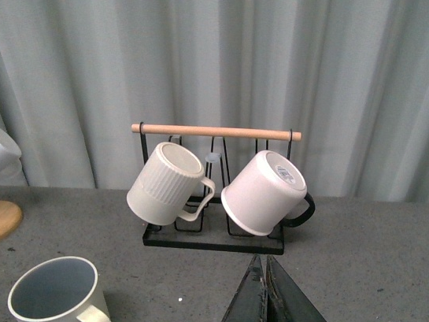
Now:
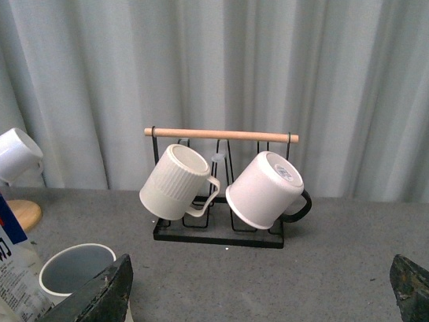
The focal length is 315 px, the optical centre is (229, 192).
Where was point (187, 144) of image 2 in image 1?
[179, 141]
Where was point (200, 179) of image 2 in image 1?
[193, 181]
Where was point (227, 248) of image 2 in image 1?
[222, 254]
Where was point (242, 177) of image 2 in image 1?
[239, 179]
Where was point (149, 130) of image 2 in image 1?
[136, 126]
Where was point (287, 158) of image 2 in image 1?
[288, 157]
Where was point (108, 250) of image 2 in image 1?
[89, 264]
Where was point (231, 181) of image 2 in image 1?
[226, 181]
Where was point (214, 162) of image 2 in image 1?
[208, 162]
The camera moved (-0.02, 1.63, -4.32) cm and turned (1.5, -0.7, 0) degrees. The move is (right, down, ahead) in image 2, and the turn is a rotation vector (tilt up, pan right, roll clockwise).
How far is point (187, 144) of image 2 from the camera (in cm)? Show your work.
Match in image 1: (179, 141)
Lens distortion: small
With the camera's turn undone = (179, 141) rotated by (-1.5, 0.7, 0) degrees = (183, 150)
Shift in y = 150 - 144 = 6 px, too small to triangulate
Estimated depth ≈ 54.5 cm
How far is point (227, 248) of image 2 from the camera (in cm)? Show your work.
Match in image 1: (222, 254)
Lens distortion: small
With the camera's turn undone = (222, 254) rotated by (-1.5, 0.7, 0) degrees = (226, 263)
Shift in y = 263 - 248 = 15 px
Pixels from centre = 263 - 192 = 71 px
Depth = (focal length × move down - pixels from centre × move ahead) / shift = (315 × 1.63 - 71 × (-4.32)) / 15 = (513.45 - (-306.72)) / 15 = 820.17 / 15 = 54.7 cm
